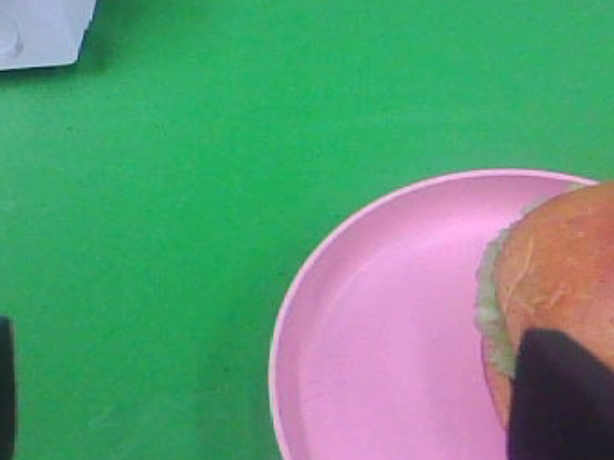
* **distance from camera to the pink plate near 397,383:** 15 in.
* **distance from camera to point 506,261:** 13 in.
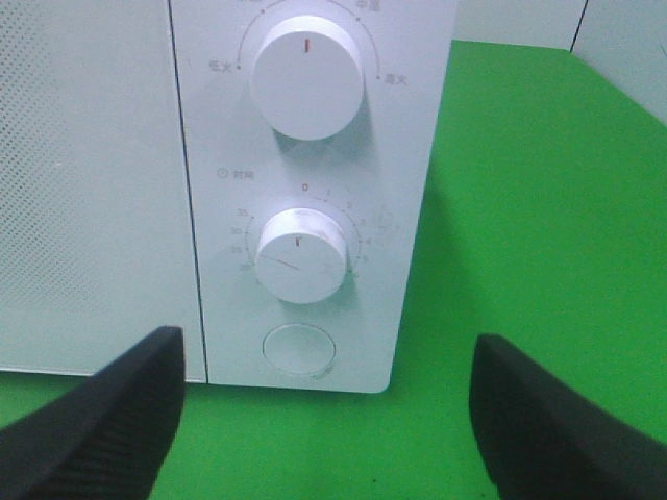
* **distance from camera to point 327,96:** 7 in.
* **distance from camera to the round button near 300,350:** 10 in.
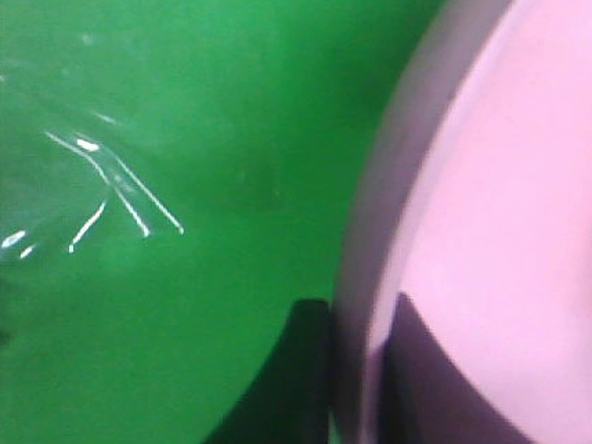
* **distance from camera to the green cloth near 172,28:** 8 in.
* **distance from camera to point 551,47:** 5 in.
